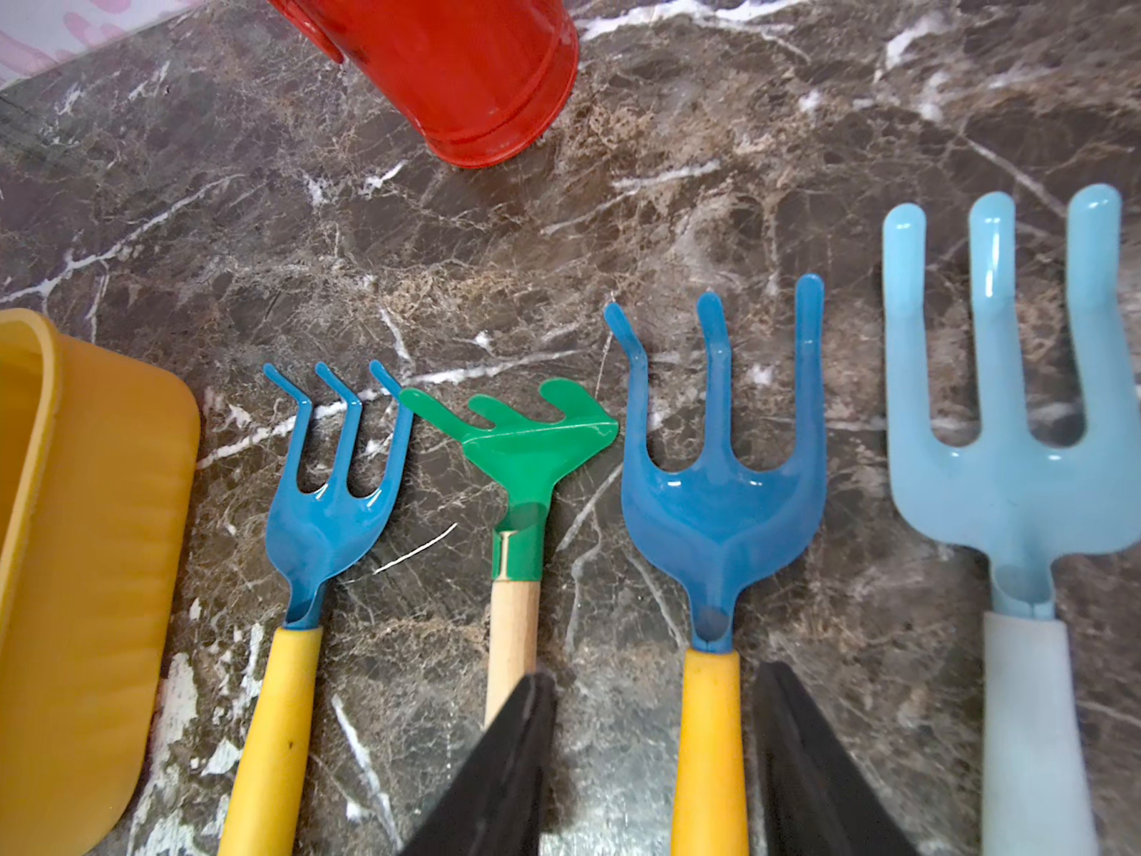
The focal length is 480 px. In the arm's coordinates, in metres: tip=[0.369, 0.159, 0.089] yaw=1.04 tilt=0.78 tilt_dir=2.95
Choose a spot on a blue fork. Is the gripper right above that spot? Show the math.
Blue fork: at (1013, 497)
Going straight down, the gripper lands at: (715, 657)
Offset right in the picture ≈ 0.088 m
Offset up in the picture ≈ 0.044 m
Picture right, in the arm's axes = (cos(yaw), sin(yaw)) = (cos(1.04), sin(1.04)) = (0.506, 0.862)
Picture up, in the arm's axes = (-sin(yaw), cos(yaw)) = (-0.862, 0.506)
Move = offset right × picture right + offset up × picture up = 0.088 × (0.506, 0.862) + 0.044 × (-0.862, 0.506) = (0.007, 0.098) m
New position = tip + move = (0.369, 0.159) + (0.007, 0.098) = (0.376, 0.257) m
Distance to move = √(0.007² + 0.098²) = 0.098 m
Lined up (within 0.02 m)? 0.098 ≥ 0.02, so no
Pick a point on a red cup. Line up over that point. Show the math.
Red cup: at (471, 63)
Going straight down, the gripper lands at: (715, 657)
Offset right in the picture ≈ -0.088 m
Offset up in the picture ≈ 0.209 m
Picture right, in the arm's axes = (cos(yaw), sin(yaw)) = (cos(1.04), sin(1.04)) = (0.506, 0.862)
Picture up, in the arm's axes = (-sin(yaw), cos(yaw)) = (-0.862, 0.506)
Move = offset right × picture right + offset up × picture up = -0.088 × (0.506, 0.862) + 0.209 × (-0.862, 0.506) = (-0.225, 0.030) m
New position = tip + move = (0.369, 0.159) + (-0.225, 0.030) = (0.144, 0.189) m
Distance to move = √((-0.225)² + 0.030²) = 0.227 m
Lined up before moving (within 0.02 m)? 0.227 ≥ 0.02, so no
